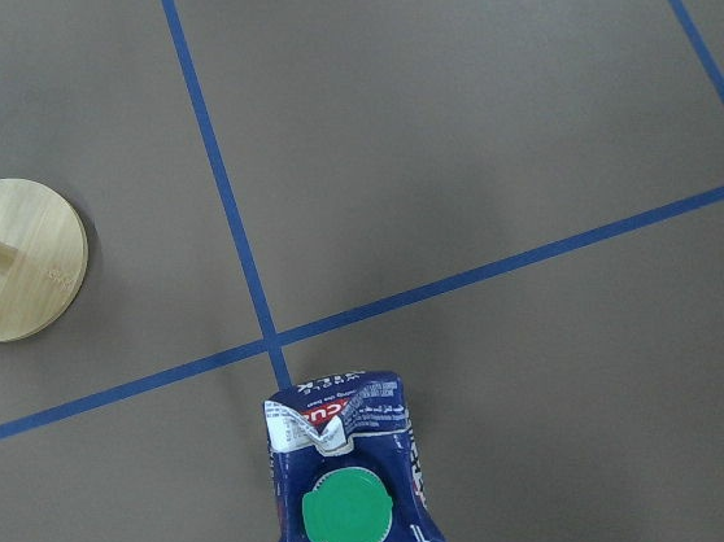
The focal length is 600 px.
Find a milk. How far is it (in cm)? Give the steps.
Location: (348, 451)
Endpoints: (272, 474), (420, 463)
Span in pixels = √((420 − 272)² + (474 − 463)²) = 148 px
True span ≈ 6.1 cm
Depth = focal length × true span / span in pixels = 600 × 6.1 / 148 = 24.7 cm
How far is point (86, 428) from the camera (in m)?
0.441
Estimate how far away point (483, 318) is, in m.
0.446
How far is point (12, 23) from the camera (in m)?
0.521
